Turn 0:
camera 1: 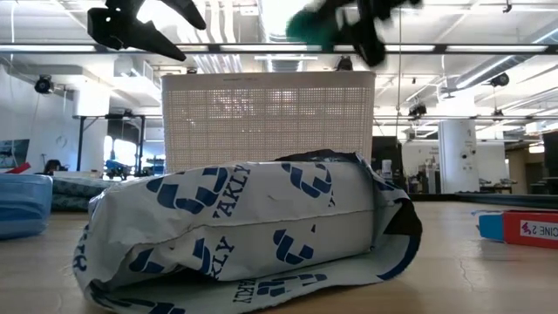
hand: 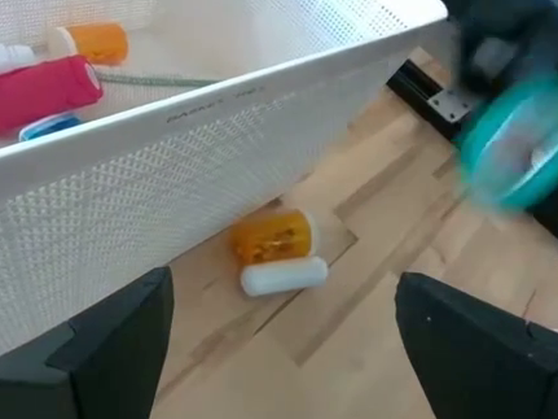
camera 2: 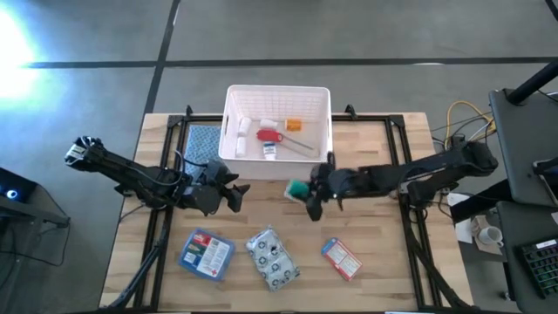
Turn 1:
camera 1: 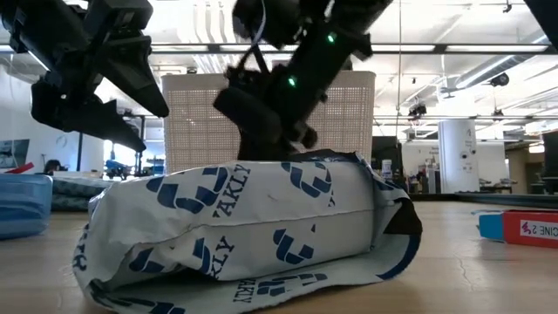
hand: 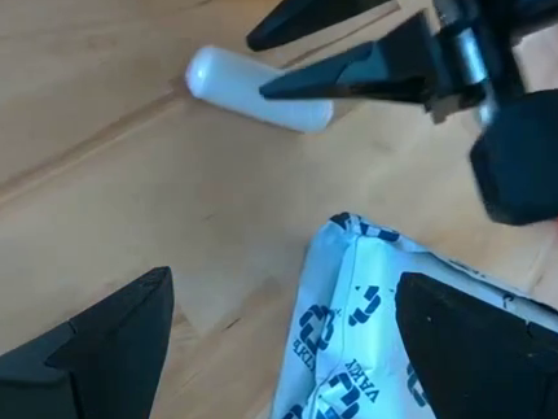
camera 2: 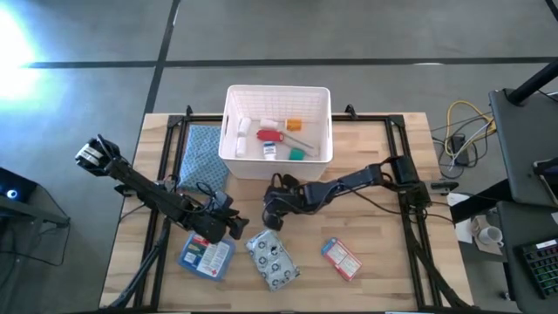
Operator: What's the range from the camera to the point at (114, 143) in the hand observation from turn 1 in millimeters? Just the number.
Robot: 201
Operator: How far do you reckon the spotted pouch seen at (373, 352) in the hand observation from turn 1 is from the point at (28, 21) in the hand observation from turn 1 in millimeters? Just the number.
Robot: 228
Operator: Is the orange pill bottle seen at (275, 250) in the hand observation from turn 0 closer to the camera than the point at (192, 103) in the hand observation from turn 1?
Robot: No
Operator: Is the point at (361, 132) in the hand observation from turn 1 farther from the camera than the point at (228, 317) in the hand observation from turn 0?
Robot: No
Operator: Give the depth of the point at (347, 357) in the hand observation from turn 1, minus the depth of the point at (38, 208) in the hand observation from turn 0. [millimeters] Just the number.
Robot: 60
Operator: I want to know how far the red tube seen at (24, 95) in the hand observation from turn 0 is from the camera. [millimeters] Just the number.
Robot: 327
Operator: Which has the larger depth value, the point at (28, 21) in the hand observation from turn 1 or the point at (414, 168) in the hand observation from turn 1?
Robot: point at (414, 168) in the hand observation from turn 1
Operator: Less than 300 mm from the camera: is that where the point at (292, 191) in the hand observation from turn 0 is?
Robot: No
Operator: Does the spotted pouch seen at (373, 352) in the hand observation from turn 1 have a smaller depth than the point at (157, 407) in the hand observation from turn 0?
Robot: Yes
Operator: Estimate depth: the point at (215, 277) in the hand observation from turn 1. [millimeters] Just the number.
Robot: 210
